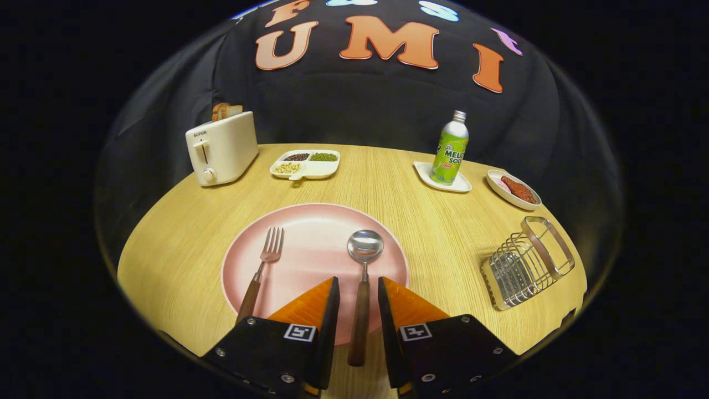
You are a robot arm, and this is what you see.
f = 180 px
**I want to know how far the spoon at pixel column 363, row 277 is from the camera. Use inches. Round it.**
7 in

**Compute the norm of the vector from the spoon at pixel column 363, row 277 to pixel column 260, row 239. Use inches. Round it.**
6 in

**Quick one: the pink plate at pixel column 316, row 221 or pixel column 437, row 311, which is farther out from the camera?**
The pink plate at pixel column 316, row 221

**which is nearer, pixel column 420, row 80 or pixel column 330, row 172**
Pixel column 330, row 172

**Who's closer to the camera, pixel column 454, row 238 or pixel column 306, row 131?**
Pixel column 454, row 238

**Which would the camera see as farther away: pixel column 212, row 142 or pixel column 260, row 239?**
Pixel column 212, row 142

